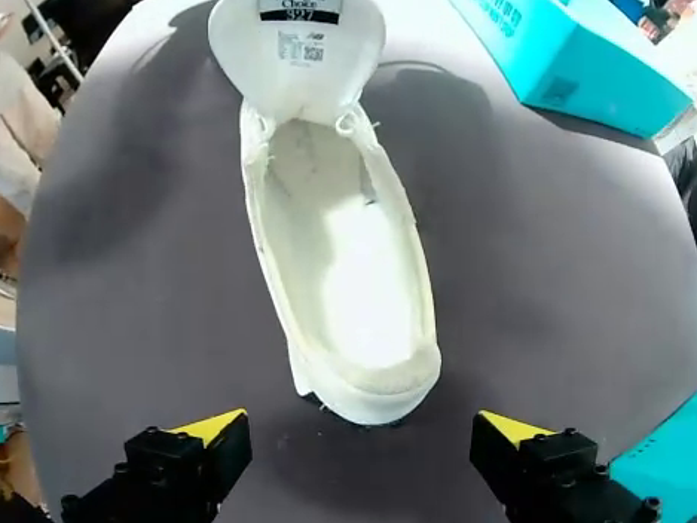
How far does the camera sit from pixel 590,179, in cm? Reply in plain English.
I'd say 27.4cm.
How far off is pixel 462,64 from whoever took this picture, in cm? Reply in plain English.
Maybe 31.7cm.
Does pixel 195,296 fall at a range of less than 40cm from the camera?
yes
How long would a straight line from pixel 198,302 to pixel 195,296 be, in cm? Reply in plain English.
0.6cm
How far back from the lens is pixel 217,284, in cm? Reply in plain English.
It's about 22.7cm away.
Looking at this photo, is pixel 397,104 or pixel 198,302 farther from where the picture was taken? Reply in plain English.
Pixel 397,104, I'd say.
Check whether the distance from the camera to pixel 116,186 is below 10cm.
no
